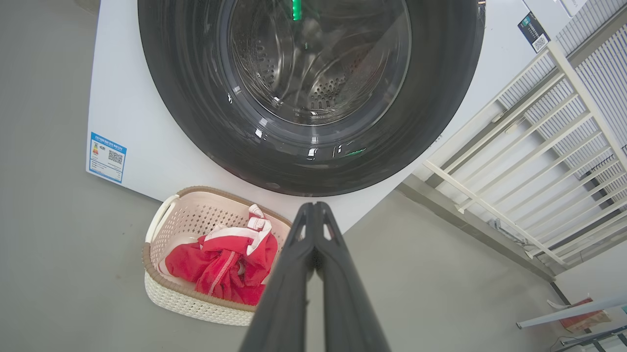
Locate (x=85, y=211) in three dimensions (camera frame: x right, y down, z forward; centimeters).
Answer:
(-42.8, 4.5, 42.7)

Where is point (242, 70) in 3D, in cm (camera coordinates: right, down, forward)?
(-12.0, -19.6, 39.3)

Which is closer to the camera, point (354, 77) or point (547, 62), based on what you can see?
point (354, 77)

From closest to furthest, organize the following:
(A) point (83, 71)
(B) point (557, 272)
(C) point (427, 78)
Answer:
(C) point (427, 78) → (A) point (83, 71) → (B) point (557, 272)

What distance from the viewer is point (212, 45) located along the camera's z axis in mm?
358

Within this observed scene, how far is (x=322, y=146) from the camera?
47.2cm

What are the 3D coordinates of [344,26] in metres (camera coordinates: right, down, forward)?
(0.046, -0.255, 0.370)

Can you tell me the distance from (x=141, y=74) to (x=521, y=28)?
57.8 cm

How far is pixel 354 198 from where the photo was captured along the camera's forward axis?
523 mm

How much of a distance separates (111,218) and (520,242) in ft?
8.356

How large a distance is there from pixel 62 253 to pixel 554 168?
2286 mm

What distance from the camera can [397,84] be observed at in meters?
0.402

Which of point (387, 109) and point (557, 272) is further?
point (557, 272)

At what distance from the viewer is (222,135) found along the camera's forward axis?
43.2cm

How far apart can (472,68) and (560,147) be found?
5.478ft

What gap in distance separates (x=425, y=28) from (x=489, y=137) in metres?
1.365

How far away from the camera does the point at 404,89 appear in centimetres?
40.1

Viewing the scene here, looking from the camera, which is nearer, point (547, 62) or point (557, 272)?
point (547, 62)

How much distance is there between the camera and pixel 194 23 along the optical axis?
0.335 m

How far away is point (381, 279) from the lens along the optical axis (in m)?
0.902

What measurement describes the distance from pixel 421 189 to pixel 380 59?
1.362m

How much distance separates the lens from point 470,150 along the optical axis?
1449 mm

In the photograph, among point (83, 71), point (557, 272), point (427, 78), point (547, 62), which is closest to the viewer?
point (427, 78)
